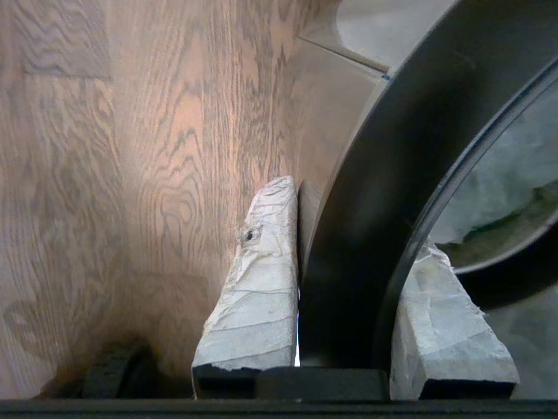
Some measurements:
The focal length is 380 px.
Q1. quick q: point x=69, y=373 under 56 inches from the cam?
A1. Yes.

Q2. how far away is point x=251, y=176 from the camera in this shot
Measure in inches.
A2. About 22.7 inches from the camera.

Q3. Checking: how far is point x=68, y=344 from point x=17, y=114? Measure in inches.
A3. My estimate is 16.5 inches.

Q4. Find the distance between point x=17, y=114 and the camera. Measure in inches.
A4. 23.0 inches.

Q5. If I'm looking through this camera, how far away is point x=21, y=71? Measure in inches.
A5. Close to 22.1 inches.

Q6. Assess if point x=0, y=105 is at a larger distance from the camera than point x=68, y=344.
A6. No.

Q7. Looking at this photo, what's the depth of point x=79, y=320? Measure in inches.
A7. It's roughly 27.5 inches from the lens.

